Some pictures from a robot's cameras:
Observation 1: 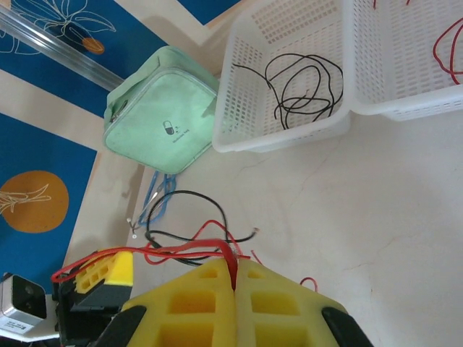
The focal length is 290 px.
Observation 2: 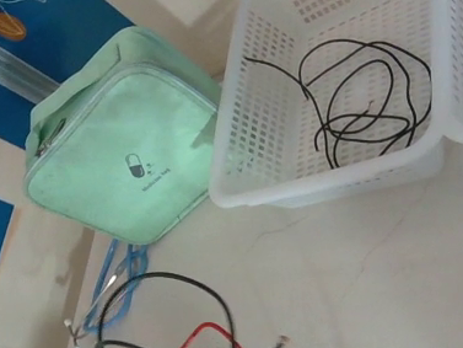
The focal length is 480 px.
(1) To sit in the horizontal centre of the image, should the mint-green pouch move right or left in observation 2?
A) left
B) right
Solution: B) right
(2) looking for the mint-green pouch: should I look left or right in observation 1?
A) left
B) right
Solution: A) left
